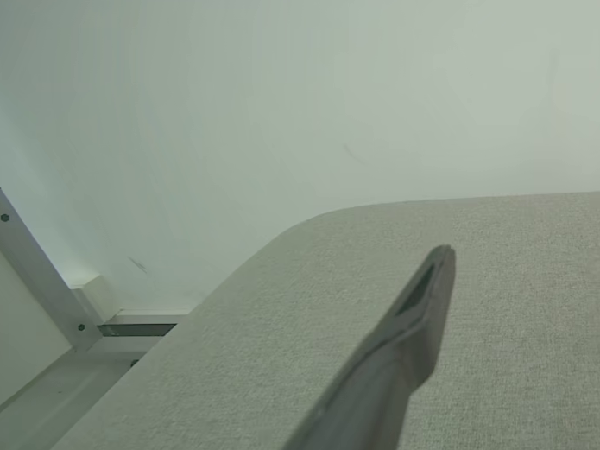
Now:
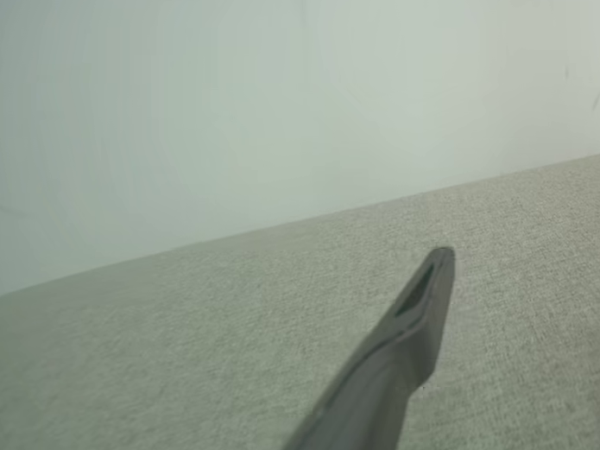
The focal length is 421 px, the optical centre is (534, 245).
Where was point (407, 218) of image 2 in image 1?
out of view
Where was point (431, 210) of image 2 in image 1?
out of view
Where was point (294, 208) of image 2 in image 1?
[509, 189]
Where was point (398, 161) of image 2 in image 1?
[582, 170]
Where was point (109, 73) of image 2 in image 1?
[432, 90]
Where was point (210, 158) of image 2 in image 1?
[470, 149]
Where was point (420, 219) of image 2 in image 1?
out of view
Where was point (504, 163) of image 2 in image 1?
out of view
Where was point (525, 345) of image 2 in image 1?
out of view
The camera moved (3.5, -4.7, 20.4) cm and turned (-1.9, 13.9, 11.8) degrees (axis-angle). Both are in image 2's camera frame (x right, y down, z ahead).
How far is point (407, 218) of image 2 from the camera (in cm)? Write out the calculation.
Match in image 1: out of view, so can't triangulate
Estimated depth ≈ 25.6 cm
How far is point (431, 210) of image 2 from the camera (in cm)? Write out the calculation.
Match in image 1: out of view, so can't triangulate
Estimated depth ≈ 26.0 cm
